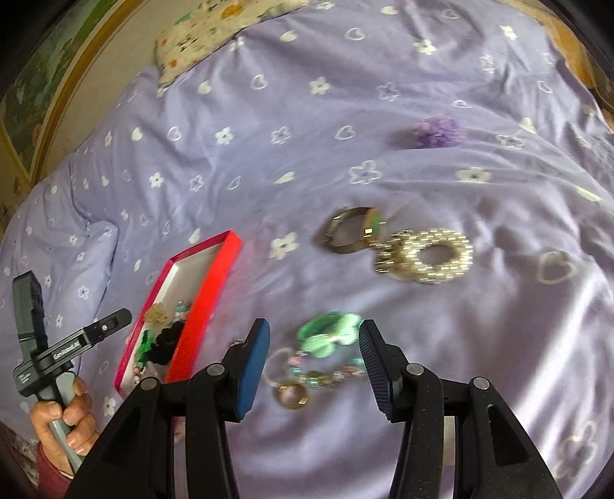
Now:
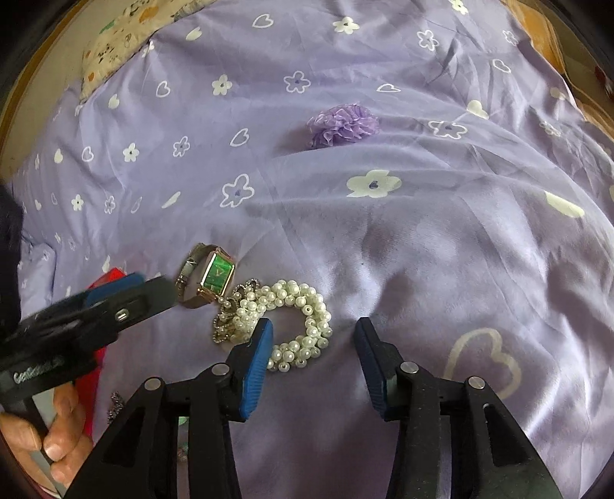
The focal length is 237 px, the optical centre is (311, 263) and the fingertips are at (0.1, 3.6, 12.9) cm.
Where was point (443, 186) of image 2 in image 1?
[518, 179]
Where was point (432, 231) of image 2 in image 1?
[516, 204]
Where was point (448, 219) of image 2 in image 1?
[525, 198]
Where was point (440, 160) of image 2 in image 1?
[511, 163]
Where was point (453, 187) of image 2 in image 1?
[524, 180]
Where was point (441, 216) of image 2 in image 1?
[521, 196]
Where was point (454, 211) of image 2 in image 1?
[528, 193]
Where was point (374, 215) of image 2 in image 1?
[484, 192]
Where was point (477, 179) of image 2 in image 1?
[536, 177]
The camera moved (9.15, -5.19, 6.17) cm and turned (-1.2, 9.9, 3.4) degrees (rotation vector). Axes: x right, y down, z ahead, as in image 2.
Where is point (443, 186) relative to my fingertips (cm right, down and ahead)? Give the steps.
Match in image 1: (518, 179)
Lens distortion: too large to triangulate
Estimated depth ≈ 13.6 cm
Right of the camera ≈ 8.9 cm
Down from the camera ≈ -5.2 cm
Offset = (right, down, depth) - fingertips = (8.9, -5.2, 13.6) - (0.1, 3.6, 12.9) = (8.8, -8.8, 0.7) cm
If I closed now, would that point be between the fingertips? no
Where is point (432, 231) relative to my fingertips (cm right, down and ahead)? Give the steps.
Match in image 1: (516, 204)
Lens distortion: too large to triangulate
Estimated depth ≈ 12.2 cm
Right of the camera ≈ 6.9 cm
Down from the camera ≈ -1.9 cm
Offset = (right, down, depth) - fingertips = (6.9, -1.9, 12.2) - (0.1, 3.6, 12.9) = (6.8, -5.5, -0.7) cm
If I closed now, would that point be between the fingertips? no
